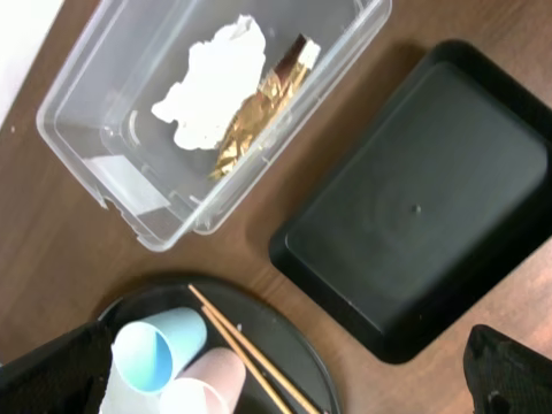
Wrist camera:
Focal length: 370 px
Q: would 450 mm of forward travel leave the gripper short of the pink cup @ <202, 392>
Answer yes or no.
A: no
Q: would 400 mm of forward travel leave the gripper short of the blue cup @ <179, 332>
Answer yes or no.
A: no
Q: Does reaching the pink cup @ <202, 392> mean moving the hand left or right?
A: left
Q: sideways offset the blue cup @ <179, 332> vs gripper
(in mm)
A: 117 mm to the left
Q: Estimate the vertical offset, in the gripper's frame, from the end-effector axis to the pink cup @ <202, 392>. (in mm)
A: 284 mm down
